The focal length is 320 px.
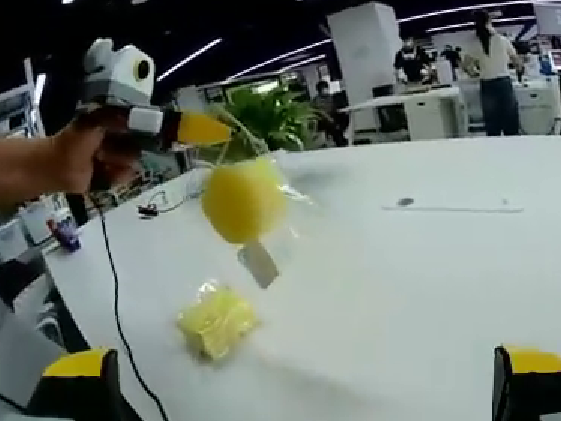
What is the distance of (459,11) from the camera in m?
4.469

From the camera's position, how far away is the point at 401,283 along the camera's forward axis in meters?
0.399

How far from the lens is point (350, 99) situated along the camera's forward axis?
5.242 metres

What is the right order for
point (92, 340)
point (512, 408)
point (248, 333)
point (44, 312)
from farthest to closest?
1. point (44, 312)
2. point (92, 340)
3. point (248, 333)
4. point (512, 408)

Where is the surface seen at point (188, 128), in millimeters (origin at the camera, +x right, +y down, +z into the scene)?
(-84, -74, 271)

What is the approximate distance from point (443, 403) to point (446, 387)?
0.019 m

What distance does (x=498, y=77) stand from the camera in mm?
1941

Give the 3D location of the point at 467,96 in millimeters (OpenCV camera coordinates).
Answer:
(1790, -1128, 2543)

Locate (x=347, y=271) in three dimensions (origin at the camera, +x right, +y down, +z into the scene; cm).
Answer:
(10.2, 9.4, 47.1)

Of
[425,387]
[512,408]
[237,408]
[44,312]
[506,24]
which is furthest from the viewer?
[506,24]

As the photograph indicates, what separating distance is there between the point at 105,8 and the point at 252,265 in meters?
3.870

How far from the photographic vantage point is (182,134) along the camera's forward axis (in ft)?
0.888

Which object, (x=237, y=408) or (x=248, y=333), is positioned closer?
(x=237, y=408)

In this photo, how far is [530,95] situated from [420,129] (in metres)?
1.232

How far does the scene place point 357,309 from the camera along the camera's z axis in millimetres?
379

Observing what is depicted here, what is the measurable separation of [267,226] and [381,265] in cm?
25.2

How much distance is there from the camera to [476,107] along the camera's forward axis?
2.479 meters

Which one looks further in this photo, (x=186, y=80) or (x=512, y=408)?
(x=186, y=80)

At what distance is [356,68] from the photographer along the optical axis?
4.955 metres

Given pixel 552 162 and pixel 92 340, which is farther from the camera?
pixel 552 162

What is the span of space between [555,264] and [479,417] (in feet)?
0.868

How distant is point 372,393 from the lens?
0.820 feet

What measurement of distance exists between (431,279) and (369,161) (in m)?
0.784
